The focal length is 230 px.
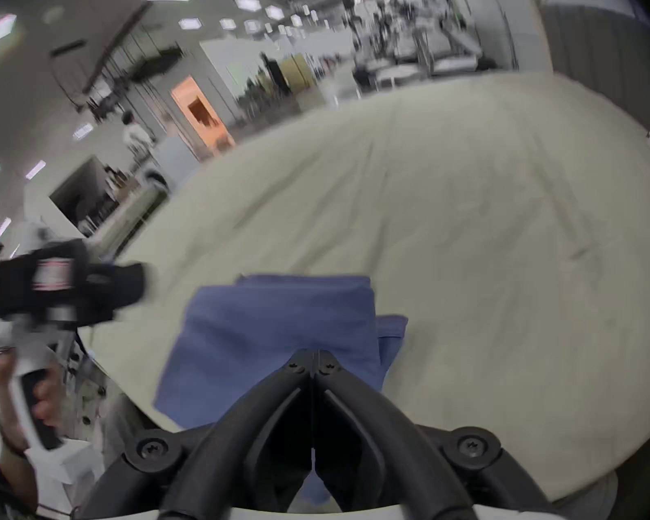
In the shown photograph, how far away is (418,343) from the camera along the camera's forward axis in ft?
0.550

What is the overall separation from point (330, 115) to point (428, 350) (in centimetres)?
80.9

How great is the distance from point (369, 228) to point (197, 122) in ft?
28.011

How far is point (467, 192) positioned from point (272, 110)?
654.1 centimetres

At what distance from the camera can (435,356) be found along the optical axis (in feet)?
0.511

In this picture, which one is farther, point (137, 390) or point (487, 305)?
point (137, 390)

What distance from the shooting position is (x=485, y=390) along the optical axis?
12.3 centimetres

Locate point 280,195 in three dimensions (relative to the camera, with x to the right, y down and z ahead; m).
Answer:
(-0.082, -0.121, 0.421)

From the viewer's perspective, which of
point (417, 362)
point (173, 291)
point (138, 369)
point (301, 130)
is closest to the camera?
point (417, 362)

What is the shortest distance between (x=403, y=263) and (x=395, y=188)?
0.429 feet

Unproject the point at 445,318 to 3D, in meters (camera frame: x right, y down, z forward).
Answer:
(0.099, 0.047, 0.171)

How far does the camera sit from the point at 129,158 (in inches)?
190.03

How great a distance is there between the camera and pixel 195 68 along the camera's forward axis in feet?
15.206

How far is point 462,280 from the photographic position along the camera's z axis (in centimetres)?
18.5

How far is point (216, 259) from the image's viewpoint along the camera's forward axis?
1.204 feet

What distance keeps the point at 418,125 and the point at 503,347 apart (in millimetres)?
453

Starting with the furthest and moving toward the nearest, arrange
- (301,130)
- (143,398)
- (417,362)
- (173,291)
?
(301,130) → (173,291) → (143,398) → (417,362)

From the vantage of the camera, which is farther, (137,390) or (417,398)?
(137,390)

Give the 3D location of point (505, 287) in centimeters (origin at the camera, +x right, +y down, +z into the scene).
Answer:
(15.6, 2.5, 16.1)

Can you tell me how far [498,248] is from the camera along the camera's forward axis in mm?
185

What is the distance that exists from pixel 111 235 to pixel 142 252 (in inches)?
45.36

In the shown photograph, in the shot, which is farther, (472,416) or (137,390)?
(137,390)

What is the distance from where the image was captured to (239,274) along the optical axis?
312 millimetres
